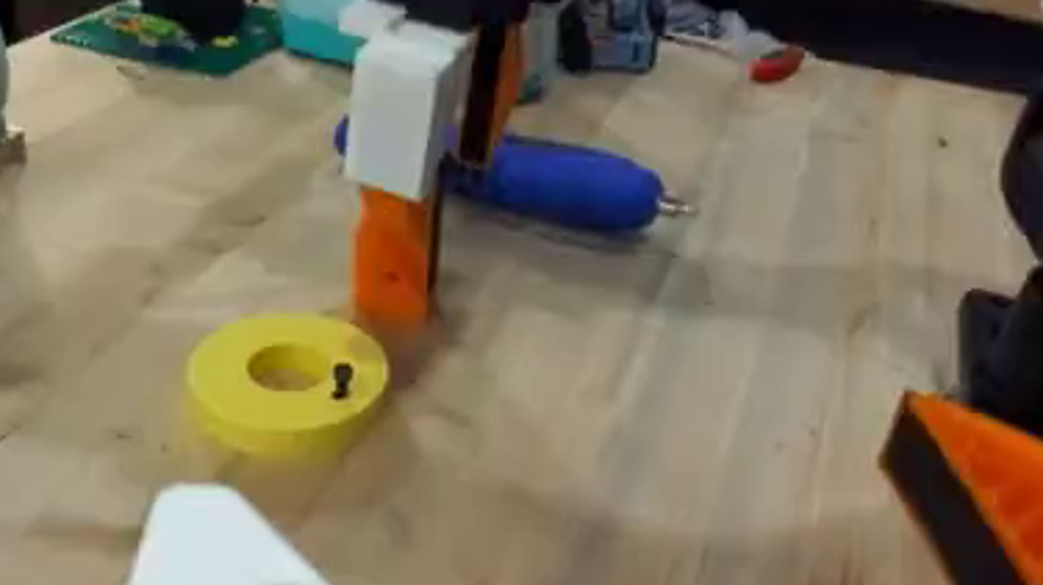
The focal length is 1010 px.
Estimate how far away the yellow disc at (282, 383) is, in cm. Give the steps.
Physical size ≈ 8.7 cm
Edge pixels: (187, 383), (386, 383)
Size in pixels = 386 - 187 = 199 px
Depth = focal length × physical size / size in pixels = 1010 × 8.7 / 199 = 44.2 cm
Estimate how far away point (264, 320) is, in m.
0.48
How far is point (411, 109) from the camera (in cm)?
38.9
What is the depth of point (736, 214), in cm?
63.4
